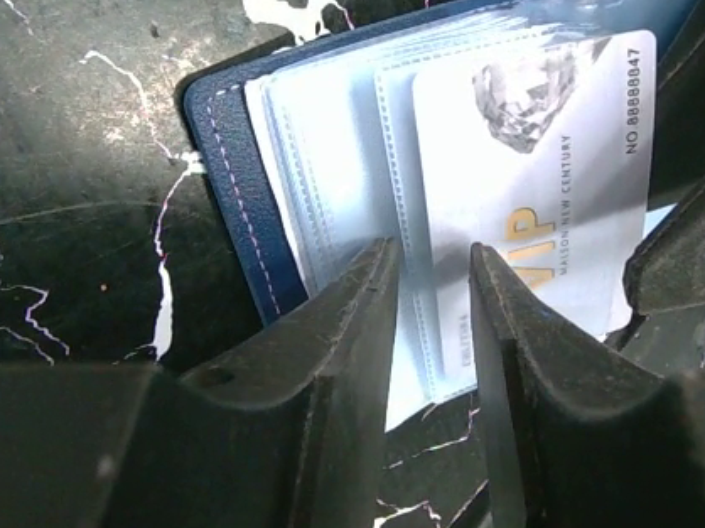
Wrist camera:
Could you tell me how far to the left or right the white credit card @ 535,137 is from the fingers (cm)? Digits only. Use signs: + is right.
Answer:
2
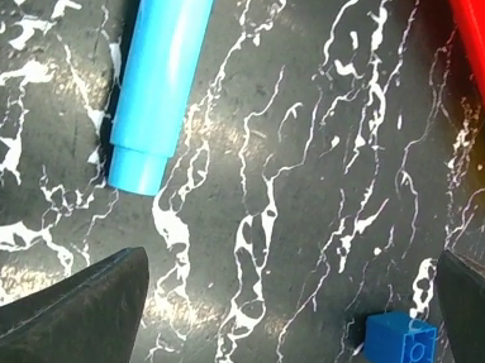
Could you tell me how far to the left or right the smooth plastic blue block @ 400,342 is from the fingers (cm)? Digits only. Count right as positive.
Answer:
7
